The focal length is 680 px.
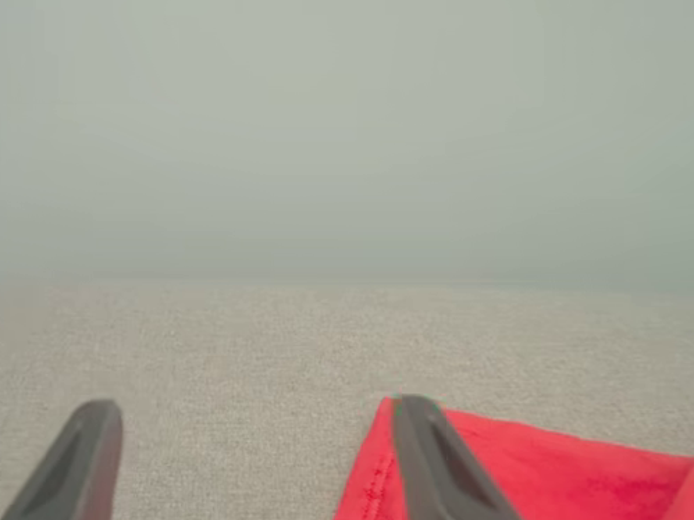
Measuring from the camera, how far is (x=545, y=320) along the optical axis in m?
0.475

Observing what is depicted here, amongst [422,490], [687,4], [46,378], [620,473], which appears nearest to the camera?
[422,490]

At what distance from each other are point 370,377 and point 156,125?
48.7 centimetres

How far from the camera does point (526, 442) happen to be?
314 mm

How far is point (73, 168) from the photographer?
2.521 feet

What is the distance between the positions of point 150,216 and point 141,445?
52.5 cm

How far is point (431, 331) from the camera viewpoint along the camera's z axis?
1.456 ft

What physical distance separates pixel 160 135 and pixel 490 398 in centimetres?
52.8

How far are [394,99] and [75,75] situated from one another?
339 millimetres

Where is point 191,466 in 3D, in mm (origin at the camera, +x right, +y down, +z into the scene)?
(-71, 94, 297)

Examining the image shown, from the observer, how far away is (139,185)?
78.3 cm

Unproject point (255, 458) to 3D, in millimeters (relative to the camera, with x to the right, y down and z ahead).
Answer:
(-43, 92, 307)

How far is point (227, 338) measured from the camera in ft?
1.355

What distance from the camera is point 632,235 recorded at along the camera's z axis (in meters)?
0.864

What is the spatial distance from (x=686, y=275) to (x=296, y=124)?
514 millimetres

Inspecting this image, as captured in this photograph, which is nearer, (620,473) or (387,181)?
(620,473)

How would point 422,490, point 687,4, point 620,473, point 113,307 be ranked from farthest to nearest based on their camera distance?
1. point 687,4
2. point 113,307
3. point 620,473
4. point 422,490

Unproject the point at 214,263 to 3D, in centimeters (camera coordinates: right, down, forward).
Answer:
(-16.2, 0.4, 83.0)

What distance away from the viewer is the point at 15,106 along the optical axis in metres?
0.736

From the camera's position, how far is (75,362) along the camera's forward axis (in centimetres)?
37.4

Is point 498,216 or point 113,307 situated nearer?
point 113,307

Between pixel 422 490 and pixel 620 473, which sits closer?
pixel 422 490

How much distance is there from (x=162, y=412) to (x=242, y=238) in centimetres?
49.6
